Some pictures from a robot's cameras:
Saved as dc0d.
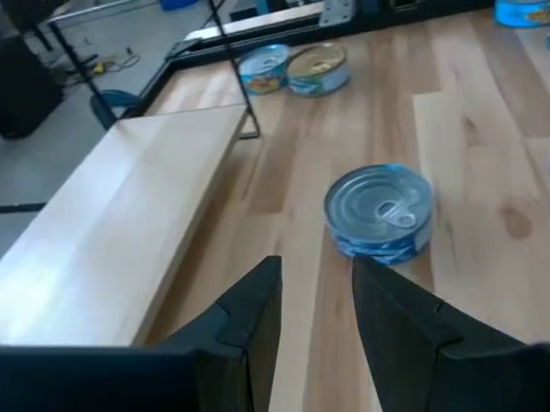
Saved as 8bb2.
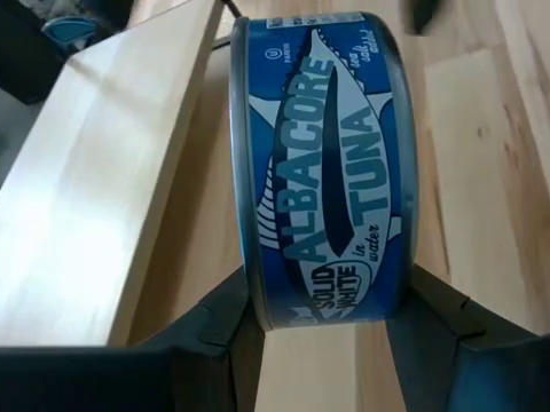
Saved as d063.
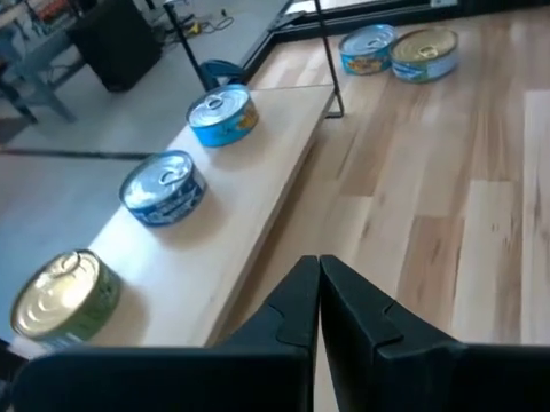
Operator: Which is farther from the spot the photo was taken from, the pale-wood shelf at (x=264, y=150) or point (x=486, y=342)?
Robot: the pale-wood shelf at (x=264, y=150)
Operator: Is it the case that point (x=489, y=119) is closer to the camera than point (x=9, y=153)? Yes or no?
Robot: yes
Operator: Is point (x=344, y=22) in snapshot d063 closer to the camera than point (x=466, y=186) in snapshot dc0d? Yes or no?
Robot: no
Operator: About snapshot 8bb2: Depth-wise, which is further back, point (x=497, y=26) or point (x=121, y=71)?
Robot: point (x=121, y=71)
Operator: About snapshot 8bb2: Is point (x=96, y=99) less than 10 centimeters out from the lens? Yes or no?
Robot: no
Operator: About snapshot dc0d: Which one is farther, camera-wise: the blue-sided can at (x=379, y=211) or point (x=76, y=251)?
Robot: point (x=76, y=251)
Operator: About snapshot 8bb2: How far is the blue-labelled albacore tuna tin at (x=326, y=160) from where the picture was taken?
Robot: 6.9 centimeters
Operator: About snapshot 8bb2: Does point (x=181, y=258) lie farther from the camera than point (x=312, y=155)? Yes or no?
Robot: yes
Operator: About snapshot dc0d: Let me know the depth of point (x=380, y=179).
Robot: 30.7 centimeters
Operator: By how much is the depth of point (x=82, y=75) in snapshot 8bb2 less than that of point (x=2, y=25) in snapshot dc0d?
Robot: 300.9 centimeters
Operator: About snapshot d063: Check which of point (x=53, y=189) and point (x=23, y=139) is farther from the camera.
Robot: point (x=23, y=139)
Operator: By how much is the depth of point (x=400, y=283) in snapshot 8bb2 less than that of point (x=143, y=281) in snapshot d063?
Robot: 26.9 centimeters
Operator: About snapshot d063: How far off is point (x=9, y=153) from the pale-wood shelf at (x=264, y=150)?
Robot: 363.7 centimeters
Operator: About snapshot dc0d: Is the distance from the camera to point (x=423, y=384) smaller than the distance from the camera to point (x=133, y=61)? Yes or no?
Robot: yes
